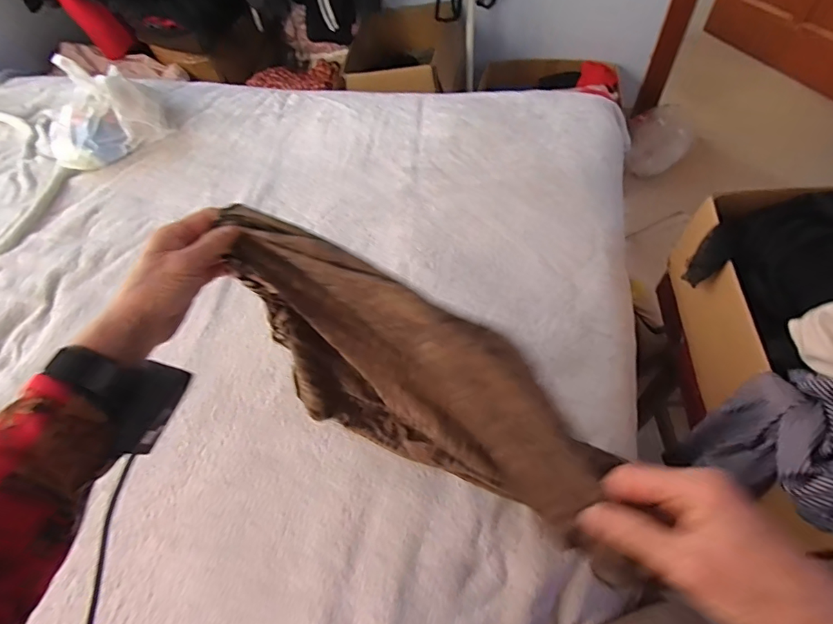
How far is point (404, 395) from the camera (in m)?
0.41
